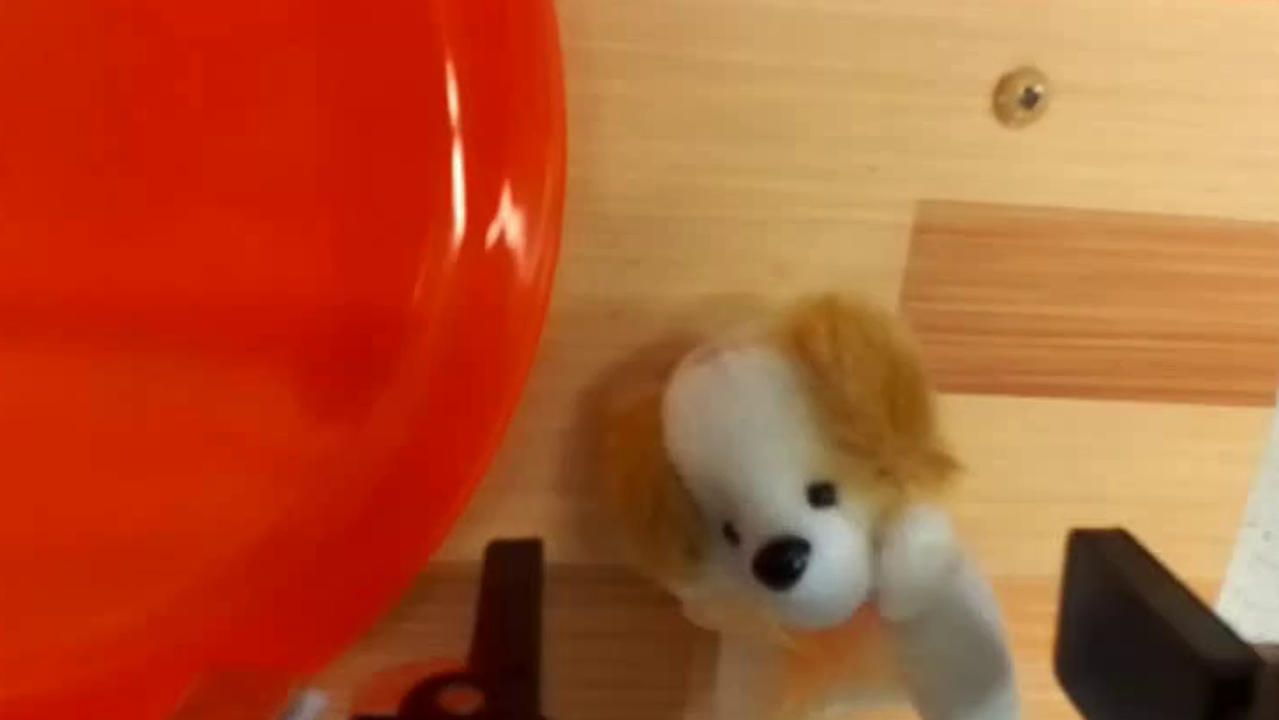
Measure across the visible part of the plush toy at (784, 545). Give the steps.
Physical size ≈ 6.0 cm
Edges: (723, 329), (833, 716)
Size in pixels = √((833 − 723)² + (716 − 329)²) = 402 px
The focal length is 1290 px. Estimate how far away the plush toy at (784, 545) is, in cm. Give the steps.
Distance from the camera = focal length × physical size ÷ size in pixels = 1290 × 6.0 ÷ 402 = 19.3 cm
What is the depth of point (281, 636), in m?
0.182
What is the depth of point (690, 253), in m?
0.178
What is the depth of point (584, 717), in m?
0.203
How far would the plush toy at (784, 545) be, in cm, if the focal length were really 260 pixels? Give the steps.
Distance from the camera = focal length × physical size ÷ size in pixels = 260 × 6.0 ÷ 402 = 3.9 cm
